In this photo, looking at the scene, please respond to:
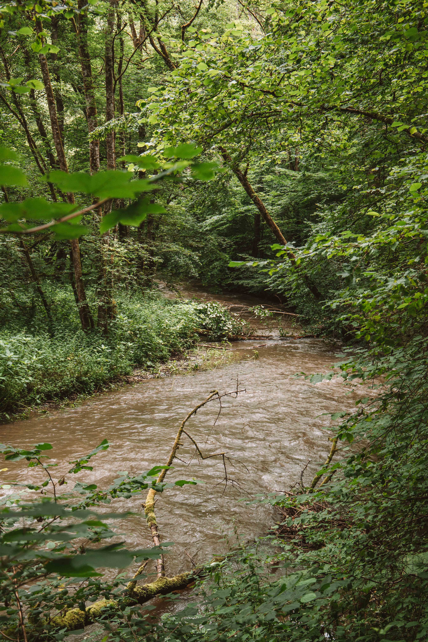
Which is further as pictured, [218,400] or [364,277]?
[218,400]

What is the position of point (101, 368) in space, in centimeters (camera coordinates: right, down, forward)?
(-270, 115, 855)

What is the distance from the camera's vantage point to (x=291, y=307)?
19062 mm

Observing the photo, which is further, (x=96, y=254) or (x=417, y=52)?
(x=96, y=254)

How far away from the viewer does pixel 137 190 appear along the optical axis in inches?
25.3

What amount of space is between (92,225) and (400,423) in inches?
302

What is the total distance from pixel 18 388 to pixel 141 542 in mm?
4386

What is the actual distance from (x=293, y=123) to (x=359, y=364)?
11.2 ft

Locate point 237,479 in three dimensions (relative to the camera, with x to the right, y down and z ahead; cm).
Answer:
(33, 225, 503)

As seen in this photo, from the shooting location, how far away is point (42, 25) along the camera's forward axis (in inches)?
332

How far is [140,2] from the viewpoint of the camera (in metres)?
8.84

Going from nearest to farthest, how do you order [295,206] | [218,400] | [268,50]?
[268,50]
[218,400]
[295,206]

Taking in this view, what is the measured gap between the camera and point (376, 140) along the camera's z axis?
4.64 meters

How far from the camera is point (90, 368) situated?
835 cm

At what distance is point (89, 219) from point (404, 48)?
8723mm

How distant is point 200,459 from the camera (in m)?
5.58

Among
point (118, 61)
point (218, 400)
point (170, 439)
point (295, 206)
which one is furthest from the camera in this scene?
point (295, 206)

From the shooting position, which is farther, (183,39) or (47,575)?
(183,39)

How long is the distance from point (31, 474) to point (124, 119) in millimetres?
7060

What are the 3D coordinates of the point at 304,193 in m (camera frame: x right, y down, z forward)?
(4.57, -6.48, 18.00)

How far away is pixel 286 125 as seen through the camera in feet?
15.6

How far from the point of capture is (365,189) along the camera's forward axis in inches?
224

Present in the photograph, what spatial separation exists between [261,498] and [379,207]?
12.1 ft
